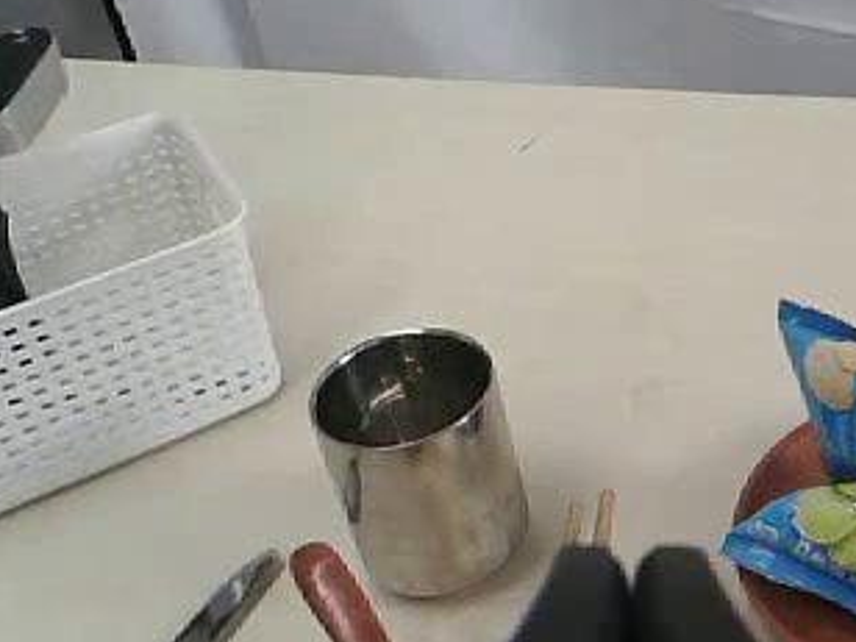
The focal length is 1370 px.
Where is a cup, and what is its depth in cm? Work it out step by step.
Position in the image: (409, 412)
Endpoints: (388, 336), (451, 589)
Span in the image = √((451 - 388)² + (589 - 336)²) = 261 px
Physical span ≈ 9.7 cm
Distance from the camera = focal length × physical span / span in the image = 1370 × 9.7 / 261 = 50.9 cm
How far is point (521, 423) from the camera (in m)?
0.578
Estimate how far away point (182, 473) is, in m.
0.587
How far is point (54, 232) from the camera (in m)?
0.681
